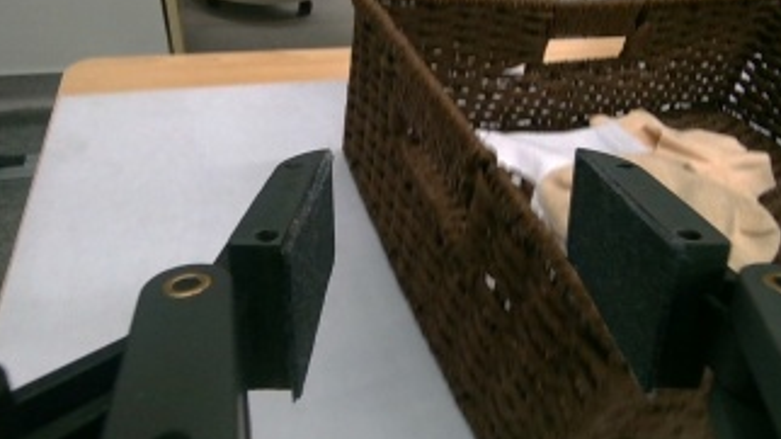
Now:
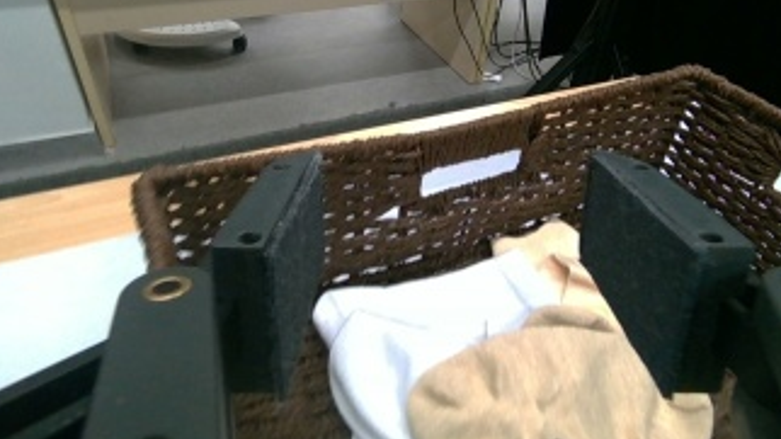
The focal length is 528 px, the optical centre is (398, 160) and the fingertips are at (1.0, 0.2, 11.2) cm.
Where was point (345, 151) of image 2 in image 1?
[498, 1]
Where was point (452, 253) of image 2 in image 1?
[556, 121]
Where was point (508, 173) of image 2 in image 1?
[612, 58]
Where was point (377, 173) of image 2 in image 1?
[516, 27]
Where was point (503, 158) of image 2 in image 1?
[611, 42]
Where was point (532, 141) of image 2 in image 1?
[637, 29]
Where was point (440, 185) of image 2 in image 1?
[559, 54]
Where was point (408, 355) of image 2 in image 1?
[539, 161]
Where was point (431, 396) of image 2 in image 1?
[560, 184]
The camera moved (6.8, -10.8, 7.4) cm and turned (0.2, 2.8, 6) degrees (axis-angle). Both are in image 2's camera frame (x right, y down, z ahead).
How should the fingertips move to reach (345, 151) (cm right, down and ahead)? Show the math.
Match in image 1: (498, 1)
Lens distortion: small
With the camera's turn undone = (498, 1) rotated by (-0.2, -2.8, -6) degrees = (455, -4)
Shift in y = -4 − 151 = -155 px
Pixels from centre = -4 − 160 = -164 px
Depth = (focal length × move down − pixels from centre × move ahead) ÷ shift = (528 × (-10.8) − (-164) × 7.4) ÷ (-155) = (-5702.4 − (-1213.6)) ÷ (-155) = -4488.8 ÷ (-155) = 29.0 cm
Right of the camera = (x − centre x) × depth ÷ focal length = (345 − 398) × 29.0 ÷ 528 = -2.9 cm
Down from the camera = (y − centre y) × depth ÷ focal length = (151 − 160) × 29.0 ÷ 528 = -0.5 cm
From the fingertips = (right, down, depth) − fingertips = (-2.9, -0.5, 29.0) − (1.0, 0.2, 11.2) = (-3.9, -0.7, 17.8) cm
If I closed now, would that point be between the fingertips? no
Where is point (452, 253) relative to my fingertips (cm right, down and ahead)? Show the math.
Match in image 1: (556, 121)
Lens distortion: small
With the camera's turn undone = (556, 121) rotated by (-0.2, -2.8, -6) degrees = (524, 109)
Shift in y = 109 − 253 = -144 px
Pixels from centre = 109 − 160 = -51 px
Depth = (focal length × move down − pixels from centre × move ahead) ÷ shift = (528 × (-10.8) − (-51) × 7.4) ÷ (-144) = (-5702.4 − (-377.4)) ÷ (-144) = -5325 ÷ (-144) = 37.0 cm
Right of the camera = (x − centre x) × depth ÷ focal length = (452 − 398) × 37.0 ÷ 528 = 3.8 cm
Down from the camera = (y − centre y) × depth ÷ focal length = (253 − 160) × 37.0 ÷ 528 = 6.5 cm
From the fingertips = (right, down, depth) − fingertips = (3.8, 6.5, 37.0) − (1.0, 0.2, 11.2) = (2.8, 6.3, 25.8) cm
If I closed now, would that point be between the fingertips? no
